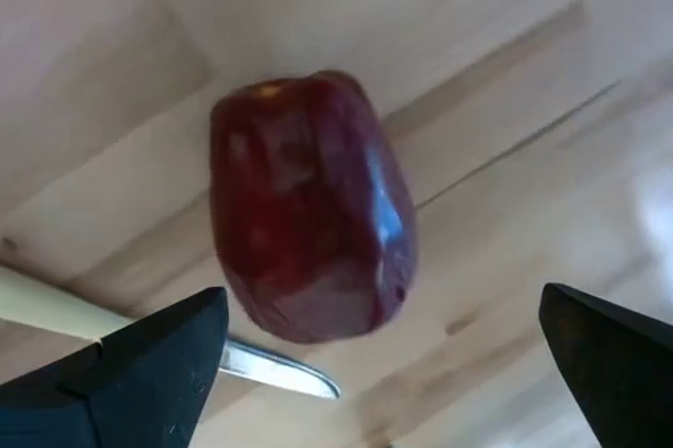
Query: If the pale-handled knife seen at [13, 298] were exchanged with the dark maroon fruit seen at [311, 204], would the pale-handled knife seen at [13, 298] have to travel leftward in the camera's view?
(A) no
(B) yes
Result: A
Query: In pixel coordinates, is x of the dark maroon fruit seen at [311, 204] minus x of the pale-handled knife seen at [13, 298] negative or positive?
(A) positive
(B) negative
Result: A
